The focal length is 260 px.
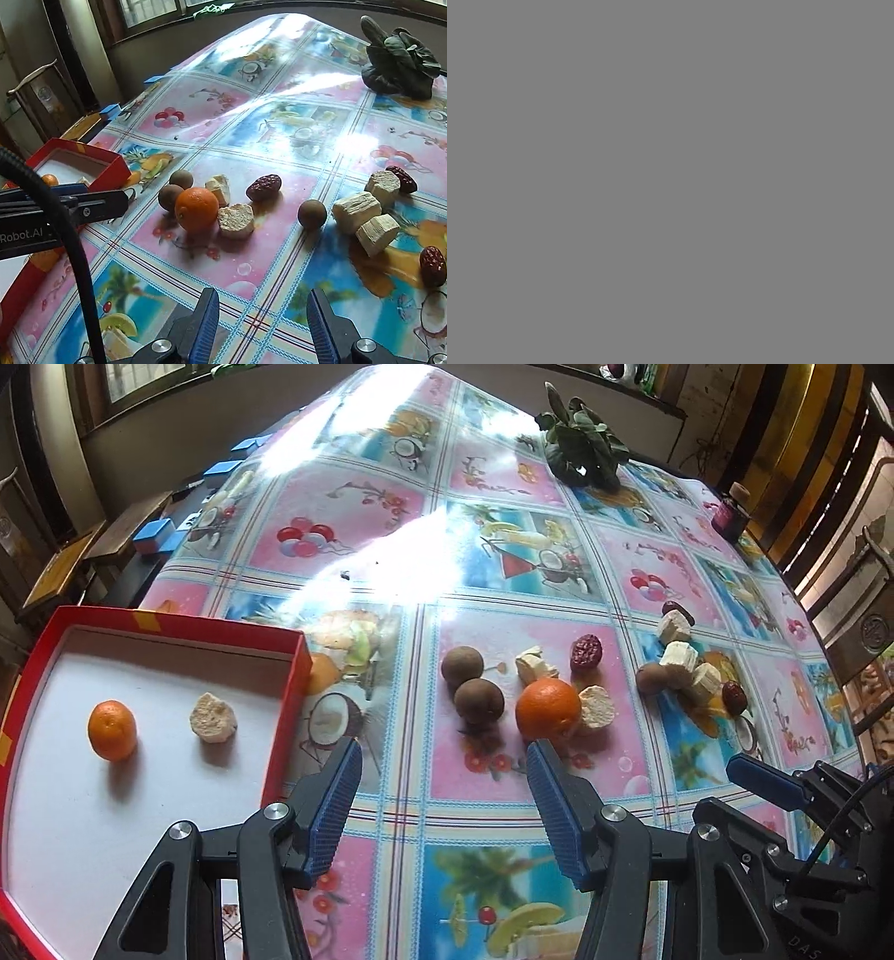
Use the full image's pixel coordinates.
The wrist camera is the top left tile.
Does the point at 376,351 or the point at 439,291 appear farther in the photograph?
the point at 439,291

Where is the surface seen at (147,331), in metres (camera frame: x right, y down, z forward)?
(-0.055, 0.097, 0.151)

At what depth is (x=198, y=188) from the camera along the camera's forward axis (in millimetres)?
199

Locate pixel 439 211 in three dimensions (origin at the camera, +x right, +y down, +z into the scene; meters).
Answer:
(0.177, 0.015, 0.161)

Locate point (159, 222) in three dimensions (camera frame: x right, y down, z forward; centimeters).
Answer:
(-5.7, 3.5, 22.8)

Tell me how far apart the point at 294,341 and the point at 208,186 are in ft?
0.45

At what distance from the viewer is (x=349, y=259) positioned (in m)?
0.15

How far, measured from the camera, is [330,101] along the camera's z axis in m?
0.33

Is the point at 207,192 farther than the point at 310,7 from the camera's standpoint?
No

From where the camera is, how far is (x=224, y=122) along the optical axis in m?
0.34

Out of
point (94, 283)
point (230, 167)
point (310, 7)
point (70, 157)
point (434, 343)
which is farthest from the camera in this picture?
point (310, 7)

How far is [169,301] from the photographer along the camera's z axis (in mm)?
165

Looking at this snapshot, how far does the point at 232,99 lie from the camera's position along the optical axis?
37.8 cm

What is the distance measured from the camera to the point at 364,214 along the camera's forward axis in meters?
0.15

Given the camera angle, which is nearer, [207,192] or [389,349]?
[389,349]

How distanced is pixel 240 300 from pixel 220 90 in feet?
1.05

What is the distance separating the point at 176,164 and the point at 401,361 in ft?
0.89

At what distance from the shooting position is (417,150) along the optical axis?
22.0cm

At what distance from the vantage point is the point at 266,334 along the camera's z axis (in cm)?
13.2

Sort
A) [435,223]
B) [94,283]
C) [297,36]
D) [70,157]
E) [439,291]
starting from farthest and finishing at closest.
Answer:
1. [297,36]
2. [70,157]
3. [94,283]
4. [435,223]
5. [439,291]

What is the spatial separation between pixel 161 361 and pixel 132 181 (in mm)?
250

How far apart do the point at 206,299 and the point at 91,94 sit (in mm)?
1990

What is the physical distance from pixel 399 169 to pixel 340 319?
16.3 centimetres
